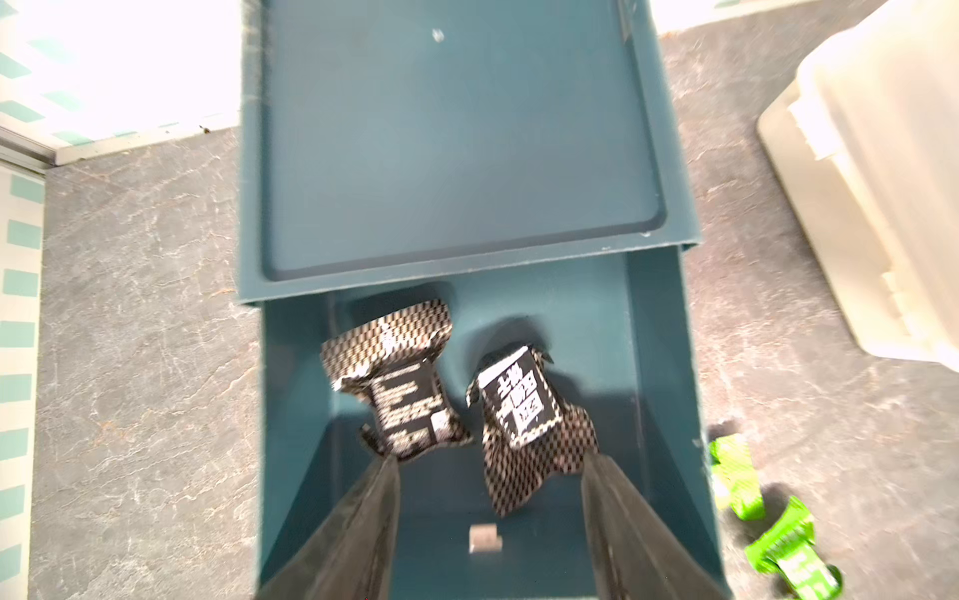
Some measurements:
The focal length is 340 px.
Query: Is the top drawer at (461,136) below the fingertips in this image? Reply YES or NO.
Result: NO
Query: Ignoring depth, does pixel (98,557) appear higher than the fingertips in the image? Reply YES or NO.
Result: NO
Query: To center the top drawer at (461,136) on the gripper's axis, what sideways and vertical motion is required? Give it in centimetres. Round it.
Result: left 1 centimetre; up 8 centimetres
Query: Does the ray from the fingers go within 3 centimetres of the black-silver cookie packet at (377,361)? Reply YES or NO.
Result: NO
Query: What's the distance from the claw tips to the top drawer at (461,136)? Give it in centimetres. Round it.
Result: 12 centimetres
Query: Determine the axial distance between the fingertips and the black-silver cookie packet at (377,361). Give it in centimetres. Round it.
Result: 8 centimetres
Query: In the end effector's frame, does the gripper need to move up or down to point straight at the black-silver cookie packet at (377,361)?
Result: down
